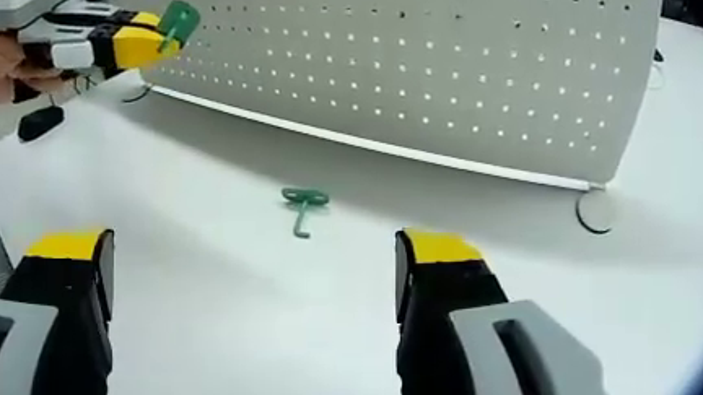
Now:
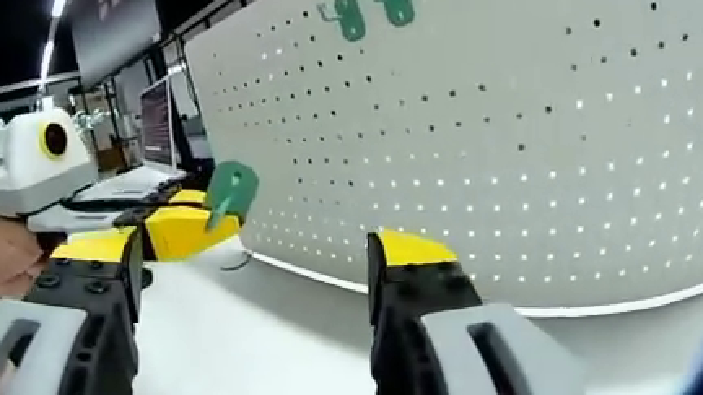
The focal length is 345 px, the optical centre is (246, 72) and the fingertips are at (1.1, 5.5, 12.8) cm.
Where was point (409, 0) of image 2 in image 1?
out of view
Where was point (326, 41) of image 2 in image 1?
out of view
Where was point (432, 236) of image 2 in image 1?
[318, 84]
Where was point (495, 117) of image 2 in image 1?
out of view
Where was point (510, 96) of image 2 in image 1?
out of view
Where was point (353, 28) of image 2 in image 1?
out of view
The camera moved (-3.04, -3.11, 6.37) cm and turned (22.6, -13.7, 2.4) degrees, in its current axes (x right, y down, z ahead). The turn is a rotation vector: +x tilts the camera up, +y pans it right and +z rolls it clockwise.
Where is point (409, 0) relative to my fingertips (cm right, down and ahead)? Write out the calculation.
Match in image 1: out of view, so can't triangulate
Depth: about 25.3 cm
Right of the camera: about 13.1 cm
Down from the camera: about -5.8 cm
From the fingertips = (right, down, depth) - fingertips = (13.1, -5.8, 25.3) - (1.1, 5.5, 12.8) = (12.0, -11.3, 12.5) cm
If I closed now, would that point be between the fingertips? no
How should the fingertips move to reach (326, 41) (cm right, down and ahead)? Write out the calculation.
Match in image 1: out of view, so can't triangulate
Depth: about 32.9 cm
Right of the camera: about 7.7 cm
Down from the camera: about -3.1 cm
From the fingertips = (right, down, depth) - fingertips = (7.7, -3.1, 32.9) - (1.1, 5.5, 12.8) = (6.6, -8.6, 20.1) cm
If I closed now, would that point be between the fingertips? no
